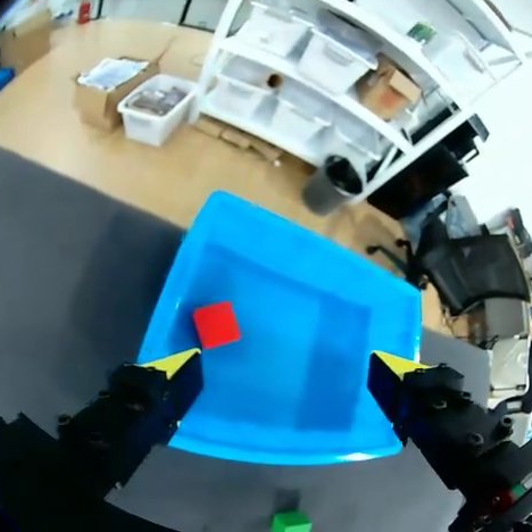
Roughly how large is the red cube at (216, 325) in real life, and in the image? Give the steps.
Physical span: about 3.1 cm
Endpoints: (211, 304), (222, 345)
Span in the image = sqrt((222 - 211)^2 + (345 - 304)^2) = 42 px
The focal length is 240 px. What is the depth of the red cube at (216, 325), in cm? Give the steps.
Depth = focal length * physical span / span in the image = 240 * 3.1 / 42 = 17.7 cm
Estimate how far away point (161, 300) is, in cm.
12.3
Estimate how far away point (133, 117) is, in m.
0.827
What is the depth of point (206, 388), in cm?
17.4
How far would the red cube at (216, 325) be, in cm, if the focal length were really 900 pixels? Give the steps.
Depth = focal length * physical span / span in the image = 900 * 3.1 / 42 = 66.4 cm
